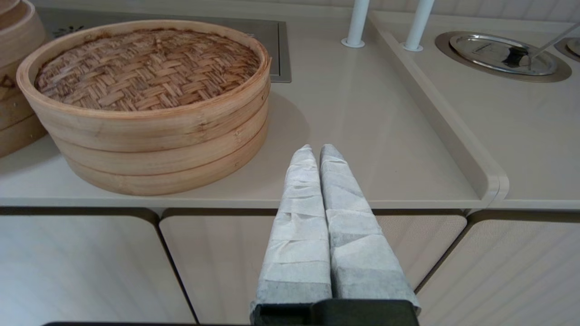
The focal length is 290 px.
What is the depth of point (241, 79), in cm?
33.2
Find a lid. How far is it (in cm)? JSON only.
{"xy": [144, 68], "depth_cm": 33.5}
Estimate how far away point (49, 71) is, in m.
0.323
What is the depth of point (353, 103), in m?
0.481
